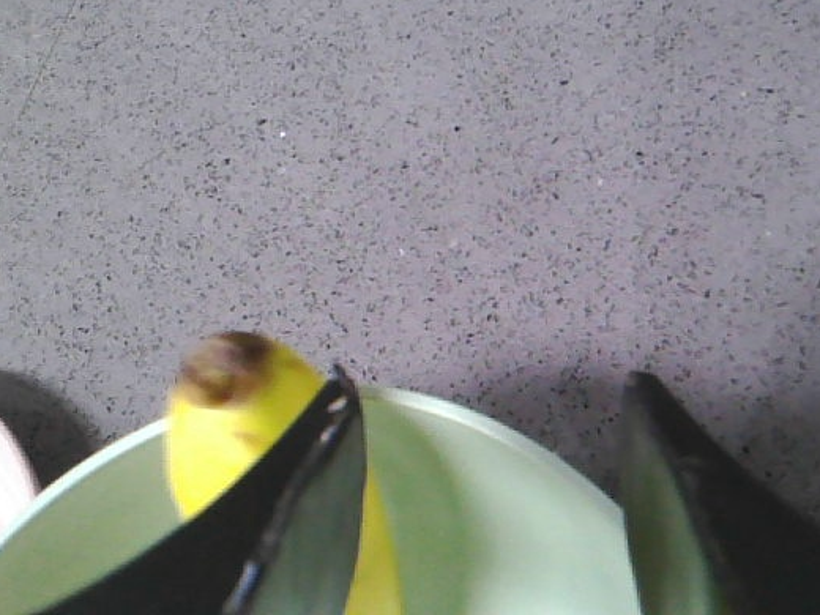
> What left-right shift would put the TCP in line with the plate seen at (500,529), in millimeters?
My estimate is 5 mm right.
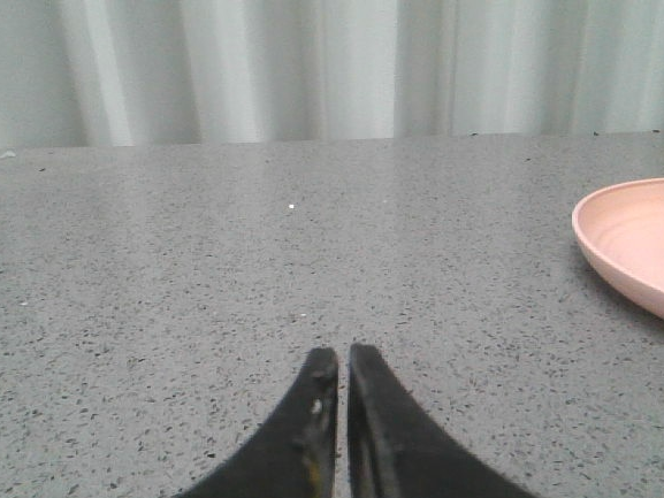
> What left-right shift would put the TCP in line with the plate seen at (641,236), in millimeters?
My estimate is 196 mm right.
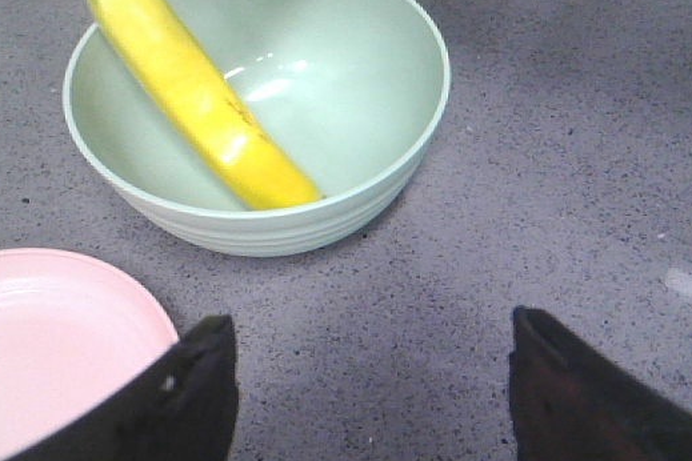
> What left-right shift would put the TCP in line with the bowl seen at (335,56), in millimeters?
My estimate is 18 mm left.
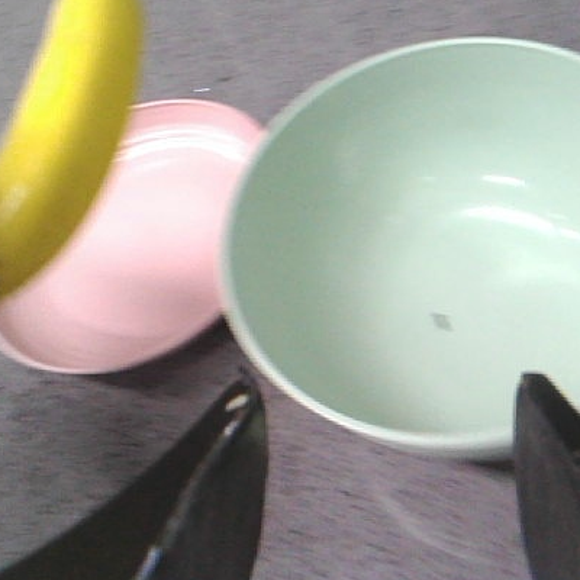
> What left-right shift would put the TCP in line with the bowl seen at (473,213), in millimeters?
My estimate is 52 mm right.
